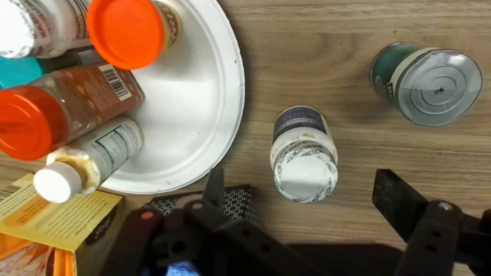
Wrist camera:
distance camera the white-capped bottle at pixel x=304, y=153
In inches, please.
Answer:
approximately 6.5 inches
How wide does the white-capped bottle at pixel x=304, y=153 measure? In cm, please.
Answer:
approximately 4.3 centimeters
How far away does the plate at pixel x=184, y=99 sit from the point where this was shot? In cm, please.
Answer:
approximately 25.6 centimeters
